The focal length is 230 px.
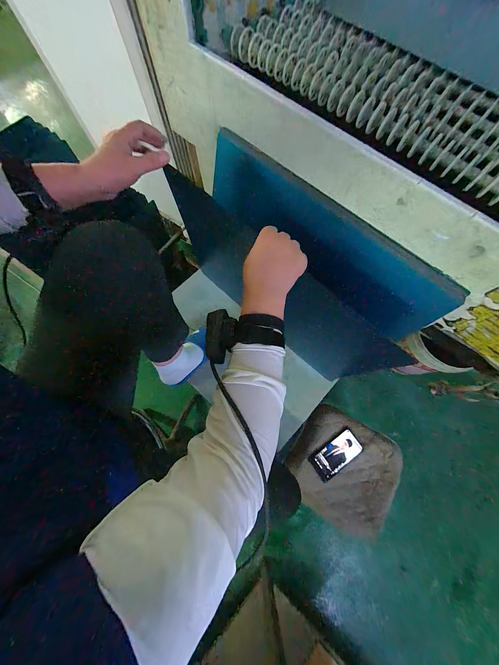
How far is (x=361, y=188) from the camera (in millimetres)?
377

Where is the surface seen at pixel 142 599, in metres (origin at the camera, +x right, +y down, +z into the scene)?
(-0.059, 0.148, 0.127)

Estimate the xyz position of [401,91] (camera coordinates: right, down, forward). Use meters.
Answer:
(0.241, -0.383, 0.367)

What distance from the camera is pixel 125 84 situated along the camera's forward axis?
2.723ft

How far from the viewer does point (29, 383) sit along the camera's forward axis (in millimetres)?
412

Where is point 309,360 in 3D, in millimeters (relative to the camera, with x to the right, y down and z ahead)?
(190, 89, 728)

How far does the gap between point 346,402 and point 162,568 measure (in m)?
0.72

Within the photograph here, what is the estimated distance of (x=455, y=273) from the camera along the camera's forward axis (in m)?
0.37

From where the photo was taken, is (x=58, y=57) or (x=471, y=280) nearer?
(x=471, y=280)

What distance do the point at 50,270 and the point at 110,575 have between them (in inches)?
17.42

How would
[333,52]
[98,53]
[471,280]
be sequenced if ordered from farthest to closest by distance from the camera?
[98,53], [333,52], [471,280]

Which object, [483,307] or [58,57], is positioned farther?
[58,57]

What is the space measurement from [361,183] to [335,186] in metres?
0.05

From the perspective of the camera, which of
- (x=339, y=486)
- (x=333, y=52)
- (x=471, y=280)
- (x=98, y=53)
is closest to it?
(x=471, y=280)

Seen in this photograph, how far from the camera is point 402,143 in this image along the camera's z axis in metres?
0.36

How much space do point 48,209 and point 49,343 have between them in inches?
9.25

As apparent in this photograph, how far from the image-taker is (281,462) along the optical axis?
726 millimetres

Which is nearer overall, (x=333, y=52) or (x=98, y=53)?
(x=333, y=52)

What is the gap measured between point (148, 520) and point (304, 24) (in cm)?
75.7

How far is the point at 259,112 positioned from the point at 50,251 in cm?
43.7

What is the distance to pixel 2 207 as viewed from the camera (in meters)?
0.31

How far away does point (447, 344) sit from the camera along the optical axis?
580 millimetres

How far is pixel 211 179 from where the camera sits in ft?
2.27
